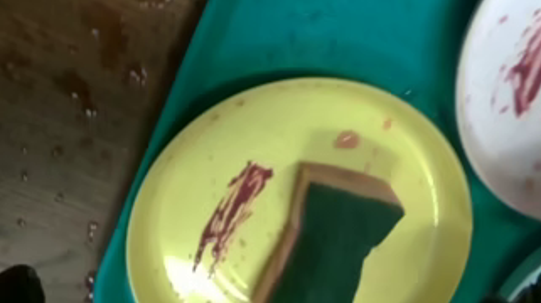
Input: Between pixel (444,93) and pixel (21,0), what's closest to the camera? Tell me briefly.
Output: Pixel (21,0) sits closer.
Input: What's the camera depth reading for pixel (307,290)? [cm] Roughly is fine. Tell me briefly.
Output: Around 29 centimetres.
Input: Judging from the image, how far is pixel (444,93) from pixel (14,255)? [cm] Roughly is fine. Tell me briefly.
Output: About 25 centimetres apart.
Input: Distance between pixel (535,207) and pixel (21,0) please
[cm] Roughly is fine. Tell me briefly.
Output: That's roughly 30 centimetres.
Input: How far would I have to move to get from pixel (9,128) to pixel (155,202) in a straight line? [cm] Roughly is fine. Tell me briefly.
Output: The distance is about 8 centimetres.
